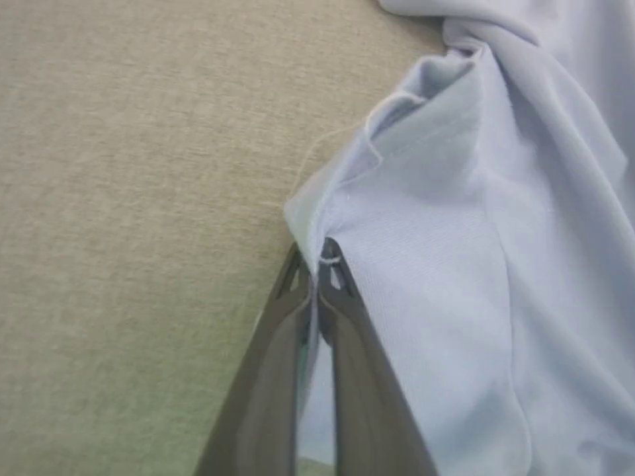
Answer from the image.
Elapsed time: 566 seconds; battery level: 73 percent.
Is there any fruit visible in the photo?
No, there is no fruit visible.
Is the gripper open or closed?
Closed or nearly closed
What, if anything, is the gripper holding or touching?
A pale bluish-white cloth
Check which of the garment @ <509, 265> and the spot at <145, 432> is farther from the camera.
the garment @ <509, 265>
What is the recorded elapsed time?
The recorded elapsed time is 566 seconds.
